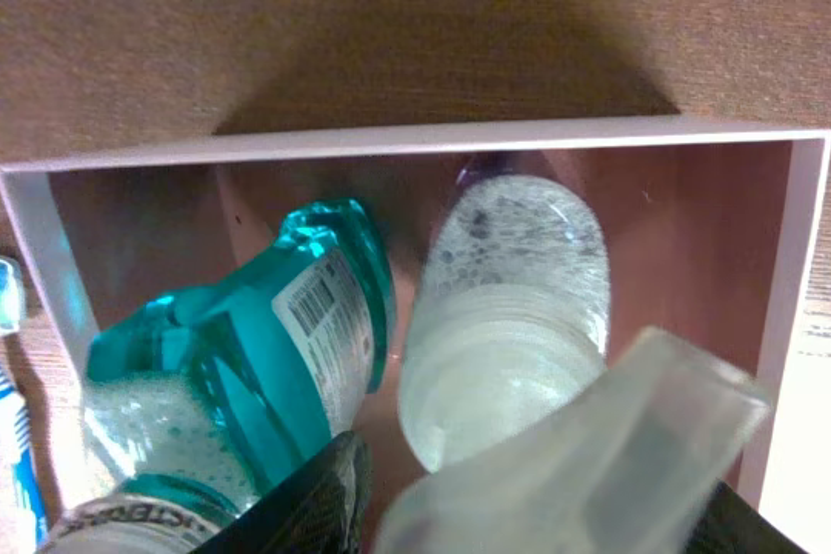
(1) Two claims: the teal bottle seen at <236, 370> is to the left of the toothpaste tube seen at <23, 487>, or the teal bottle seen at <236, 370> is to the right of the toothpaste tube seen at <23, 487>, from the camera's view. Which direction appears in the true claim: right or left?
Solution: right
(2) Suppose the image is a map with north at the bottom. Is the toothpaste tube seen at <23, 487> north of the teal bottle seen at <236, 370>?
Solution: yes
(3) With columns numbered from the right edge, is the column shift that would bring the toothpaste tube seen at <23, 487> to the centre positive or negative?
Solution: negative
(4) Sliding the teal bottle seen at <236, 370> straight sideways out of the frame, which way is the longer trip, left or right?
Solution: right
